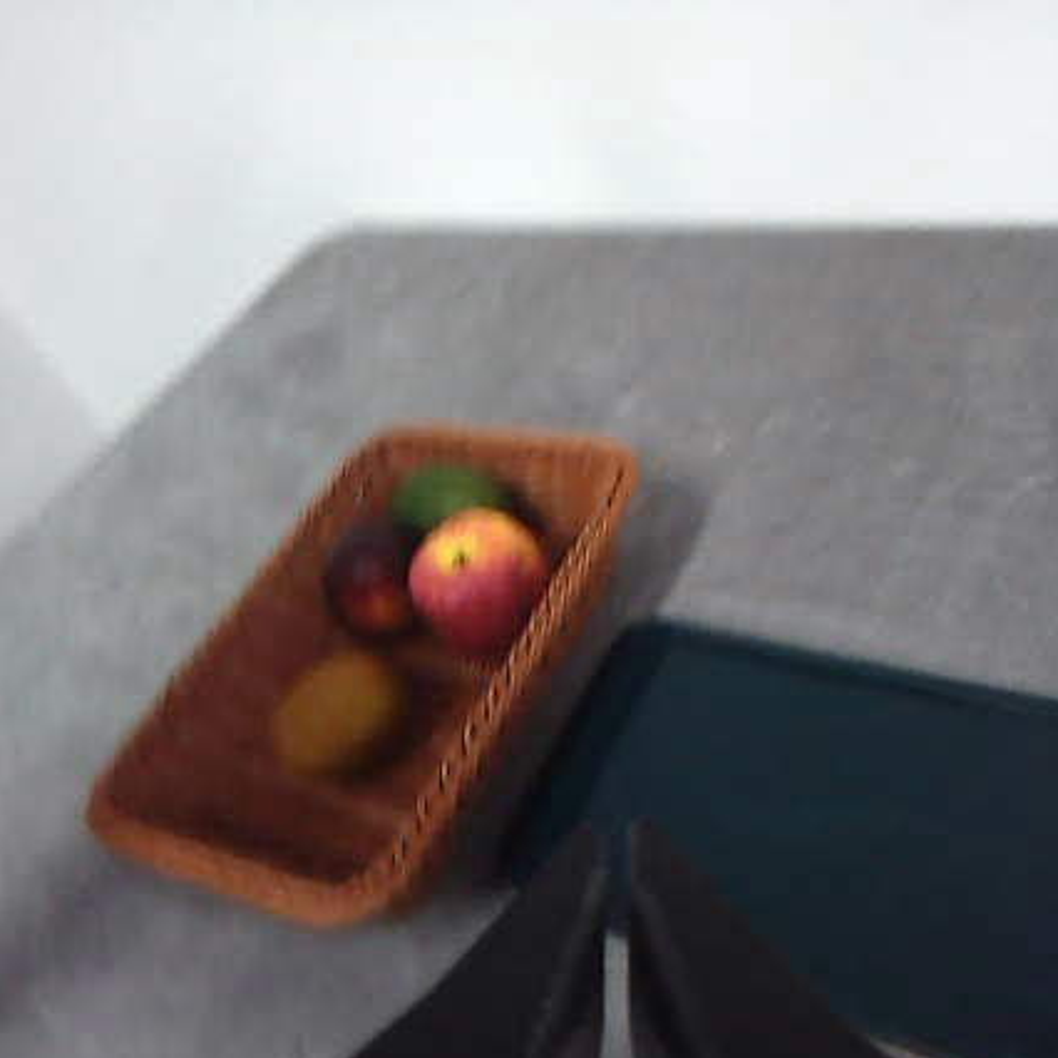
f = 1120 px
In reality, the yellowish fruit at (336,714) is 7.2 centimeters wide.
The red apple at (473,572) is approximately 6.6 centimeters in width.
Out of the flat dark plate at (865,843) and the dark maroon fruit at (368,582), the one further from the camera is the dark maroon fruit.
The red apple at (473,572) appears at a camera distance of 55.0 centimeters.
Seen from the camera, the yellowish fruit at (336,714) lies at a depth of 55.8 centimeters.
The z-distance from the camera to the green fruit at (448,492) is 61.1 centimeters.
